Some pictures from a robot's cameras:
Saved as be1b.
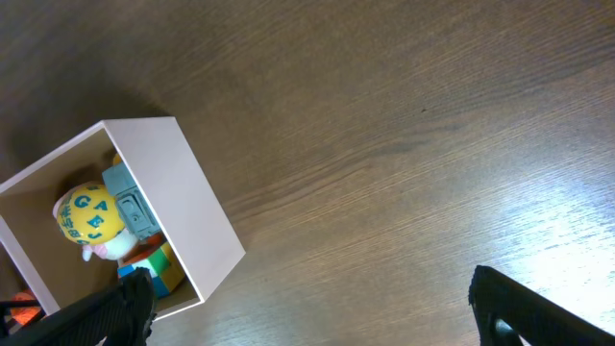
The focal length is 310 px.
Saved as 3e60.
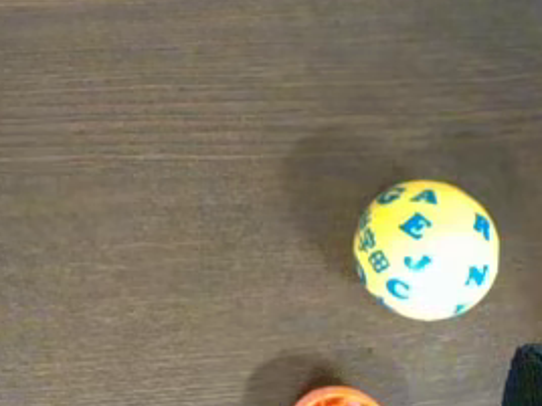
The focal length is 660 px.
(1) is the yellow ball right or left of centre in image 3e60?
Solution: Right
